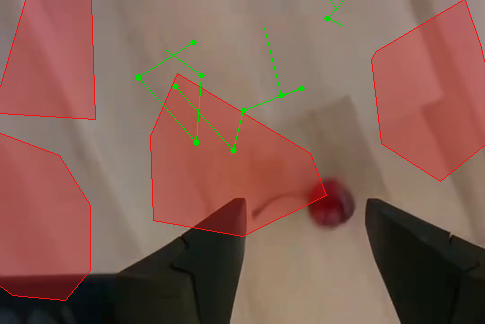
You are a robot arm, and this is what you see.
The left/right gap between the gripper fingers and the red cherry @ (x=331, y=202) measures 1 cm to the right.
